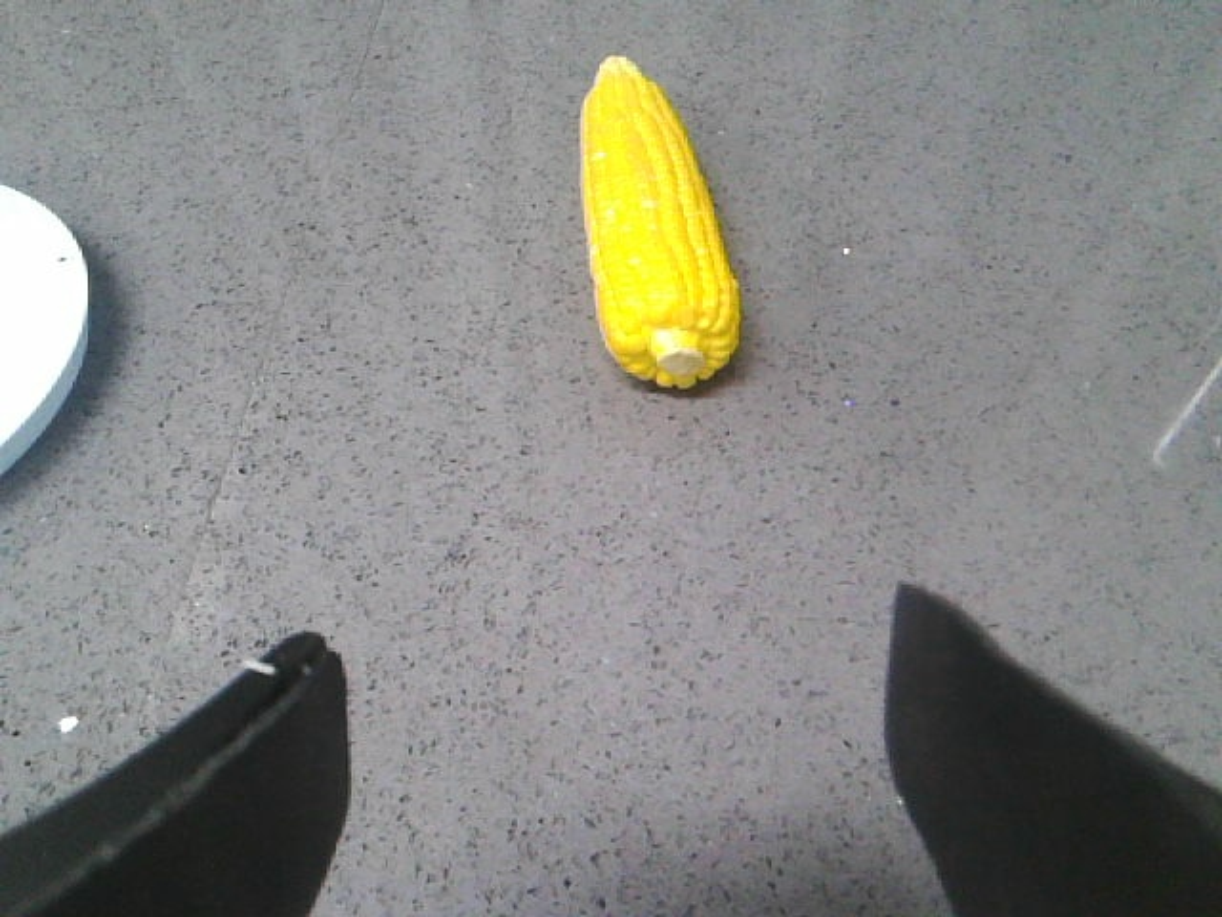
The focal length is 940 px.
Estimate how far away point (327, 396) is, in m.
0.344
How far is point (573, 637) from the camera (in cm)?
29.1
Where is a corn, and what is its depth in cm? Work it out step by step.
Position in the image: (659, 266)
Edge pixels: (587, 231), (715, 213)
Apparent span = sqrt((715 - 587)**2 + (231 - 213)**2) = 129 px
Actual span ~ 4.8 cm
Depth = focal length * actual span / apparent span = 940 * 4.8 / 129 = 35.0 cm
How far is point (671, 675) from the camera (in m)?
0.284
